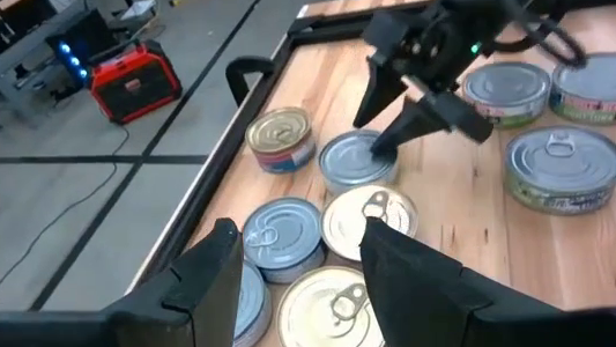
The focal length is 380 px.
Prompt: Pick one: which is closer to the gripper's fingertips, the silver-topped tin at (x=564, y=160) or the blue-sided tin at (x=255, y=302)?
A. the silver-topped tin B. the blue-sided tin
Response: B. the blue-sided tin

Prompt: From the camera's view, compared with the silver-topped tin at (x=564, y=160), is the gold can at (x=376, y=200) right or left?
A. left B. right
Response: A. left

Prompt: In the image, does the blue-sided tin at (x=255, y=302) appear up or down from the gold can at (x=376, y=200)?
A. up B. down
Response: B. down

